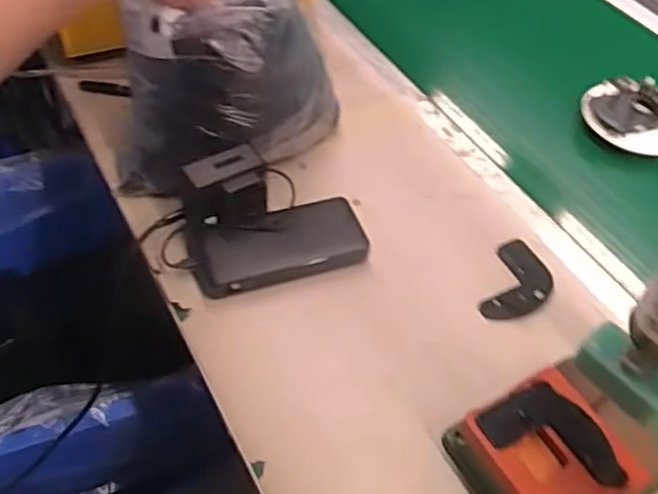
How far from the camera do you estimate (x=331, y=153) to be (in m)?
0.720

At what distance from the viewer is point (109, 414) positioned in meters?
0.683

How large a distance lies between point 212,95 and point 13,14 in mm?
176

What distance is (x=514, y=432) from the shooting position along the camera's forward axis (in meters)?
0.474

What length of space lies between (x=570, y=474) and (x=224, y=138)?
40.5cm

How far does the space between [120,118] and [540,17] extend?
2.317ft

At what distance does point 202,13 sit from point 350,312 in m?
0.293

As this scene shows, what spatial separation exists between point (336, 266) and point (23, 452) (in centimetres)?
37.1

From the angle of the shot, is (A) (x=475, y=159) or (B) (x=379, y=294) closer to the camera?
(B) (x=379, y=294)

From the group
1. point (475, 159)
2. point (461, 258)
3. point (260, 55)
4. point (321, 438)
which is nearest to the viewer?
point (321, 438)

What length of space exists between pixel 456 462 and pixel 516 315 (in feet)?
0.503

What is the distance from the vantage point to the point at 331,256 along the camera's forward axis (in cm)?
60.2

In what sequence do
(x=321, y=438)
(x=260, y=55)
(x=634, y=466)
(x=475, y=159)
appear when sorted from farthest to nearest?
(x=475, y=159), (x=260, y=55), (x=321, y=438), (x=634, y=466)

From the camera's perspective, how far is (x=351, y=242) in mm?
610

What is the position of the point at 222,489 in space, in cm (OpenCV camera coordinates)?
(-12.8, 28.9, 78.0)

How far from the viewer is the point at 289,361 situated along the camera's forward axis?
56.1 cm

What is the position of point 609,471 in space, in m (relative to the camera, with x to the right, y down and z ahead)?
(0.197, 0.158, 0.459)

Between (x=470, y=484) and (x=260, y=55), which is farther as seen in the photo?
(x=260, y=55)

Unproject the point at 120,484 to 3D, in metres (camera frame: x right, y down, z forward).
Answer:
(-0.244, 0.278, 0.764)

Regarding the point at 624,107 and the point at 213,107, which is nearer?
the point at 213,107

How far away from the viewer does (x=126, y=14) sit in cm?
58.9

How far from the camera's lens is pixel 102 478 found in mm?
751

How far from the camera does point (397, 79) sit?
80.6 cm
